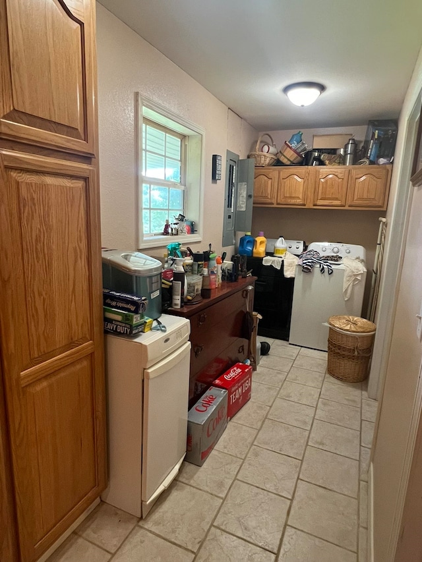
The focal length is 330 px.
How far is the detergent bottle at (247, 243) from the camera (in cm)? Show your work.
Opposite edges: (248, 232), (244, 256)
Physical size ≈ 28.2 cm
Size in pixels = √((248 - 244)² + (256 - 232)²) = 24 px
Depth = focal length · physical size / size in pixels = 330 · 28.2 / 24 = 387.8 cm
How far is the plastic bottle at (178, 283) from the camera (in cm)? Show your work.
Opposite edges: (180, 258), (178, 308)
Physical size ≈ 29.1 cm
Size in pixels = √((180 - 178)² + (308 - 258)²) = 50 px
Depth = focal length · physical size / size in pixels = 330 · 29.1 / 50 = 192.1 cm
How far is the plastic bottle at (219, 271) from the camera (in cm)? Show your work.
Opposite edges: (219, 256), (219, 286)
Physical size ≈ 24.4 cm
Size in pixels = 286 - 256 = 30 px
Depth = focal length · physical size / size in pixels = 330 · 24.4 / 30 = 268.4 cm
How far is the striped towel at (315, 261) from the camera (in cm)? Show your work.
Opposite edges: (298, 264), (331, 264)
Physical size ≈ 35.5 cm
Size in pixels = 331 - 298 = 33 px
Depth = focal length · physical size / size in pixels = 330 · 35.5 / 33 = 355.0 cm
